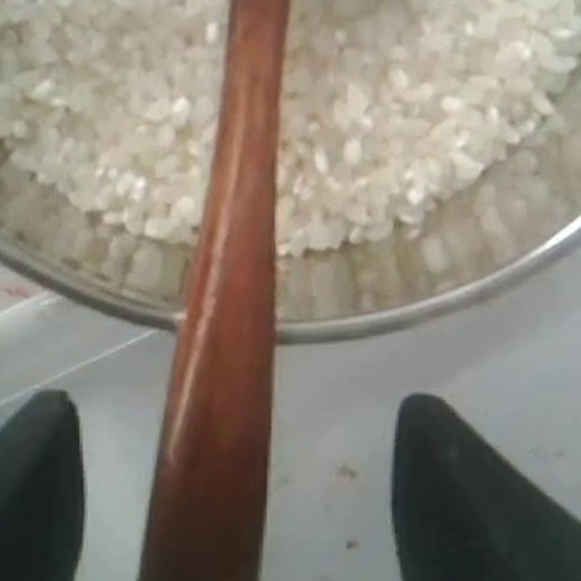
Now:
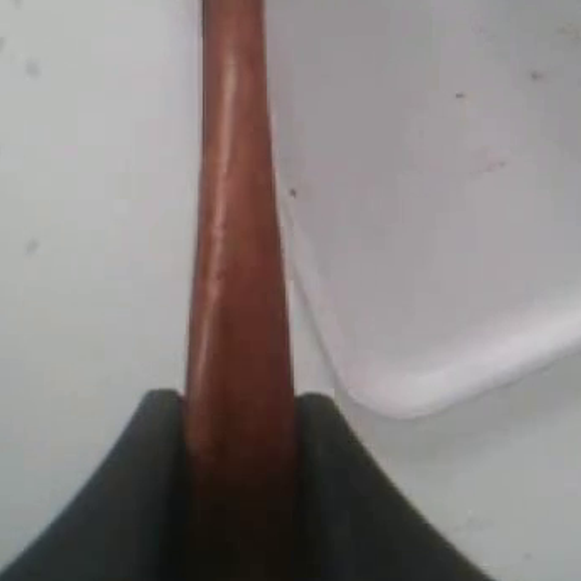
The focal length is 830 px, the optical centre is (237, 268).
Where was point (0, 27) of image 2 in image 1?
out of view
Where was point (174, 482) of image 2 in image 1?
on the gripper
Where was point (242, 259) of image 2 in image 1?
moved
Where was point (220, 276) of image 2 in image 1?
moved
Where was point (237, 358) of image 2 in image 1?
moved
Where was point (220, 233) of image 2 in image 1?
moved
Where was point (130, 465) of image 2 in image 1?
on the gripper
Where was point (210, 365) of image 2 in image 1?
moved
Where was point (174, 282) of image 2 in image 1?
out of view
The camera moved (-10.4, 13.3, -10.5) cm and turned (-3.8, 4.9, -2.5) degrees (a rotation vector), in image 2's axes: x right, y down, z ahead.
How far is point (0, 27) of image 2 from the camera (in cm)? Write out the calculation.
Match in image 1: out of view, so can't triangulate
Depth by eye ≈ 26.1 cm
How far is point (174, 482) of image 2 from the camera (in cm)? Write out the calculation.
Match in image 1: it moves with the camera, so can't triangulate
Depth by eye ≈ 9.5 cm
